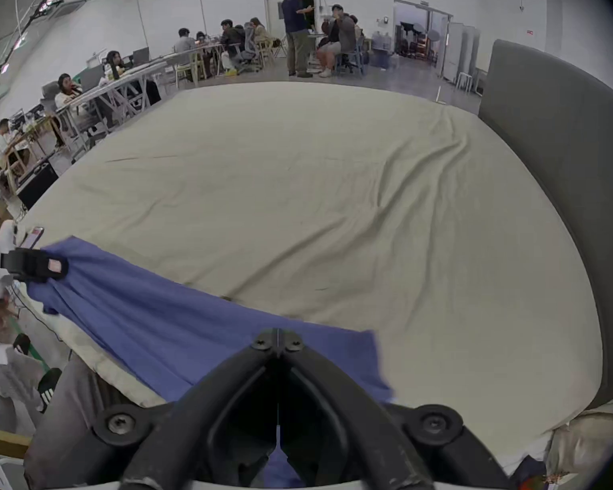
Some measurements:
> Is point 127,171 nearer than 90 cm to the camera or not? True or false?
True.
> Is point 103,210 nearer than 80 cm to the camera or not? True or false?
True.
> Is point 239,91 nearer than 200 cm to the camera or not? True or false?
True.
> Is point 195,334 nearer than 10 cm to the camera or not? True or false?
False.
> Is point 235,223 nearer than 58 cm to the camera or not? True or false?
True.
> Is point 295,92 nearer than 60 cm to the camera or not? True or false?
False.
